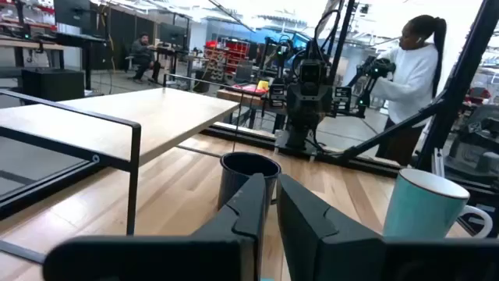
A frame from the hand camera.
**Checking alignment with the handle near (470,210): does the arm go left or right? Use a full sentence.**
Compared with the jaws, the handle near (470,210) is off to the right.

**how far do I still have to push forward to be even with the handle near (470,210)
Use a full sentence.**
The remaining forward travel before the fingers are even with the handle near (470,210) is 8.9 inches.

